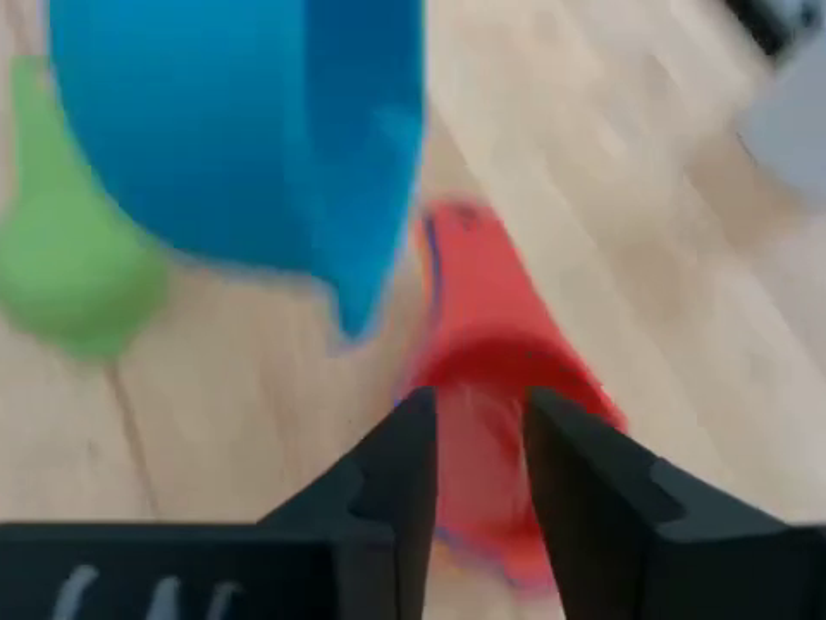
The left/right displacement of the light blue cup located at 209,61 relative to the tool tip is 0.03 m to the left.
